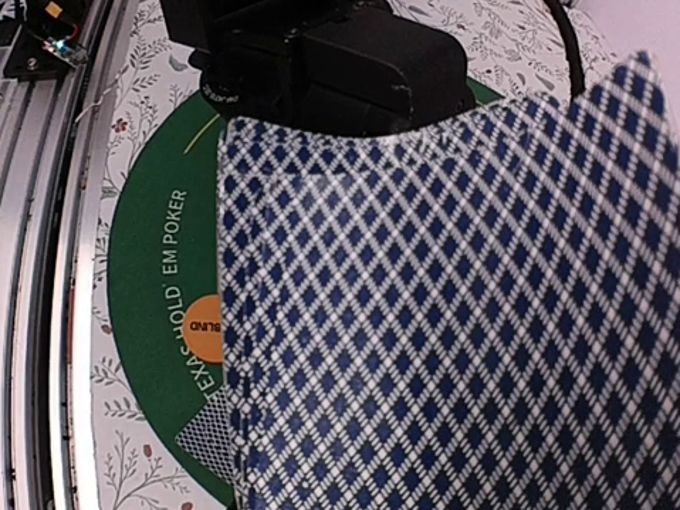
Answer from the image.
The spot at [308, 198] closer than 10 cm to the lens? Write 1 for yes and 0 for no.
1

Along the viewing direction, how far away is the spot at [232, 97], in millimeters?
199 mm.

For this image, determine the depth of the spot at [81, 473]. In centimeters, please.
26.3 cm.

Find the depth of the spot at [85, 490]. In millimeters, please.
259 mm.

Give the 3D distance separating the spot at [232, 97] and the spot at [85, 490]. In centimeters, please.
25.6 cm.

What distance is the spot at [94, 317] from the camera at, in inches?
12.2 in.

